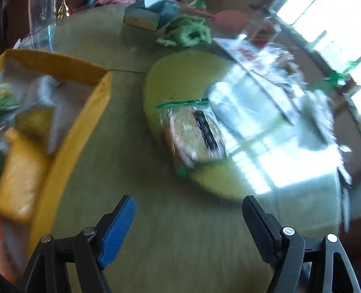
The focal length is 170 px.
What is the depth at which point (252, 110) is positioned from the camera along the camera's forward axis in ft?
0.957

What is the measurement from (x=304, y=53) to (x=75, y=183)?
1.581 metres

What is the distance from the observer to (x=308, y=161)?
31.7 cm

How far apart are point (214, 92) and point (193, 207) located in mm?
188

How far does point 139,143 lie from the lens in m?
0.204

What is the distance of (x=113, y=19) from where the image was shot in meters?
0.281

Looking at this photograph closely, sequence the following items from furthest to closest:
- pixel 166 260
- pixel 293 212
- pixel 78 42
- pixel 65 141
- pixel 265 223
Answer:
pixel 293 212, pixel 78 42, pixel 166 260, pixel 65 141, pixel 265 223

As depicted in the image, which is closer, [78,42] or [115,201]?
[115,201]

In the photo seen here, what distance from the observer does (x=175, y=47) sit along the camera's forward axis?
0.295 meters

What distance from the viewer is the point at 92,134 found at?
0.186 meters

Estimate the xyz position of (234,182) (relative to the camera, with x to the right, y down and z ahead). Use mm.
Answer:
(74, 48, 217)

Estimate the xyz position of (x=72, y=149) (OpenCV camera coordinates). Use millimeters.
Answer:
(-91, 1, 121)

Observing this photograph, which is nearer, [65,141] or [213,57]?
[65,141]

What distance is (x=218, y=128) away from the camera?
207 mm

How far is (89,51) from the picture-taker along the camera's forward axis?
0.722 ft

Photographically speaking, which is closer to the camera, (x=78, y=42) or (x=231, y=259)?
(x=231, y=259)

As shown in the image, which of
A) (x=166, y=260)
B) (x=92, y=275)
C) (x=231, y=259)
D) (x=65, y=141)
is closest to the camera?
(x=92, y=275)

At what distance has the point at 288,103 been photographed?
0.381 m

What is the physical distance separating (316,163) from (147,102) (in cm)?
43.8

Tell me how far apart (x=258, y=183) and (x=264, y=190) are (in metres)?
0.019

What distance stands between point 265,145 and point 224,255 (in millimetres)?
193

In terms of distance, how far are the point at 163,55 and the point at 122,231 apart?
0.929 feet

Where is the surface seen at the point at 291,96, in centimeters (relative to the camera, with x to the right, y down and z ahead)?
(34.2, -16.0, 42.0)
